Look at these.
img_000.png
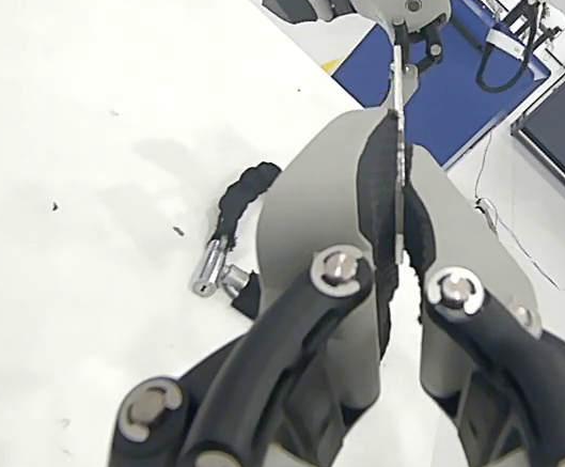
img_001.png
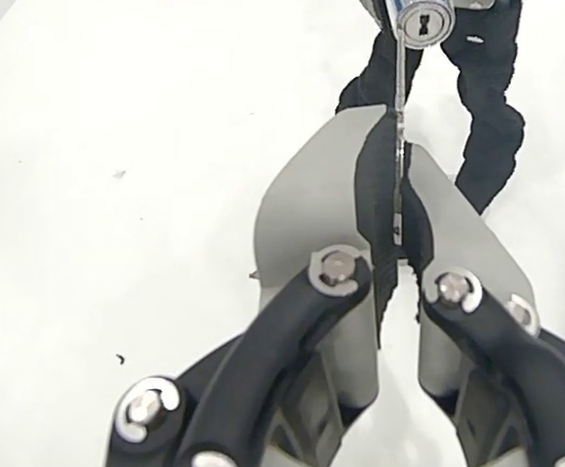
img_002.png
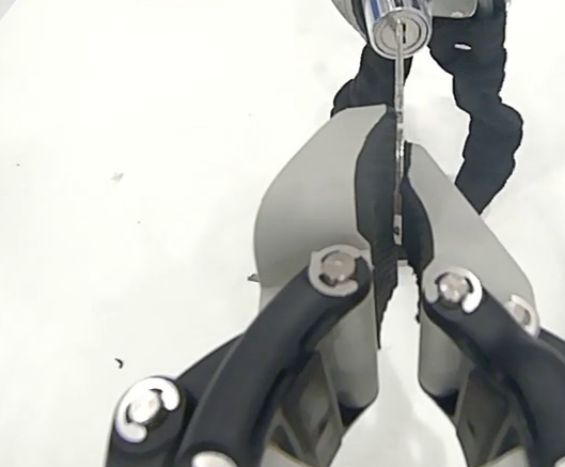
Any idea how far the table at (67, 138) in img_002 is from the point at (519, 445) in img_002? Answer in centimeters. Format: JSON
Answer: {"value_cm": 42.7}
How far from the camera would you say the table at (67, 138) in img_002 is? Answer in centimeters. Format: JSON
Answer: {"value_cm": 43.3}
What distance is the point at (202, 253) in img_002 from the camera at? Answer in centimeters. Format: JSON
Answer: {"value_cm": 37.2}
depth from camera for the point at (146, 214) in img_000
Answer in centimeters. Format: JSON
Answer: {"value_cm": 44.8}
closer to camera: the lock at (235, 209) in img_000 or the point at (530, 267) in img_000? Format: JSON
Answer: {"value": "lock at (235, 209) in img_000"}
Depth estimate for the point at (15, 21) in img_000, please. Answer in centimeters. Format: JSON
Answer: {"value_cm": 49.9}
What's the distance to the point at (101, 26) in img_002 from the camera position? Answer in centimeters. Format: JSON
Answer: {"value_cm": 47.8}
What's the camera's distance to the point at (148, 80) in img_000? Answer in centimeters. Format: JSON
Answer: {"value_cm": 56.4}
